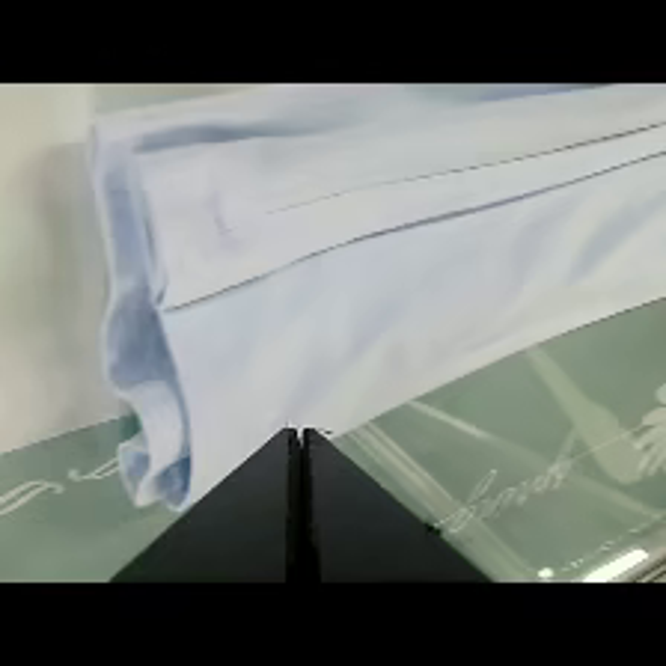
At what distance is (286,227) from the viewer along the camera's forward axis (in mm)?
257

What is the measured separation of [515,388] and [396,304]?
115 mm

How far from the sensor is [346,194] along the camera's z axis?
0.265 m

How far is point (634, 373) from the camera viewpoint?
1.464 feet

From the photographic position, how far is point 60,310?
22.6cm

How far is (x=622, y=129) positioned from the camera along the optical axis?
32.9 cm

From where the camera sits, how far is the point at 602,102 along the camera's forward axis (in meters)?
0.311

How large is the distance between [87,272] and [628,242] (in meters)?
0.286

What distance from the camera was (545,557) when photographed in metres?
0.487

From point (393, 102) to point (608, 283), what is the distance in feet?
0.630

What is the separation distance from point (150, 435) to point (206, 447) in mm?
33

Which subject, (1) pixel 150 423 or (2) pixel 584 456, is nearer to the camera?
(1) pixel 150 423

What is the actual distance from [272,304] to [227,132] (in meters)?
0.068

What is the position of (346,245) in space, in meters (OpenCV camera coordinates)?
(0.014, -0.038, 0.276)

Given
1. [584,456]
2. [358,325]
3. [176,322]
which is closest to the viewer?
[176,322]

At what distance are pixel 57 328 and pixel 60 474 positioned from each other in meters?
0.058

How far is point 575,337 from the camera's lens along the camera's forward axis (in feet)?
1.288

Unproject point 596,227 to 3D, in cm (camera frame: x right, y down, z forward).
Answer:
(14.4, -5.9, 35.9)

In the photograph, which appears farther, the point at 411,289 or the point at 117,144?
the point at 411,289

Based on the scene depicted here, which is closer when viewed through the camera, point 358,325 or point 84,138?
point 84,138

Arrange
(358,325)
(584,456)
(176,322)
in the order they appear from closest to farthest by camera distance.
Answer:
(176,322) → (358,325) → (584,456)

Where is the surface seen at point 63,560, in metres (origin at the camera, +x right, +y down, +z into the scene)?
(-0.093, 0.082, 0.271)

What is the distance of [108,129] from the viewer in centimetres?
20.7
